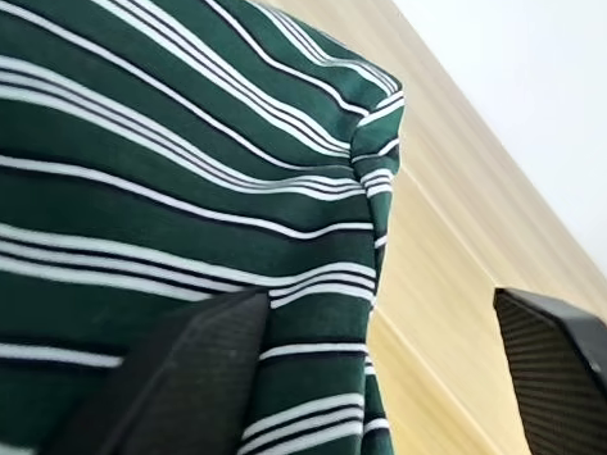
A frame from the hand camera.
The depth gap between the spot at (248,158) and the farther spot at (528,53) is 30.3 centimeters.
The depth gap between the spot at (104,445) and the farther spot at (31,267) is 4.0 centimeters.
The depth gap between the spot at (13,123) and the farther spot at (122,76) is 2.8 centimeters.
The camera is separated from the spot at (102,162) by 11.4 centimeters.
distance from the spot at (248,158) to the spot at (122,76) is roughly 4.5 centimeters
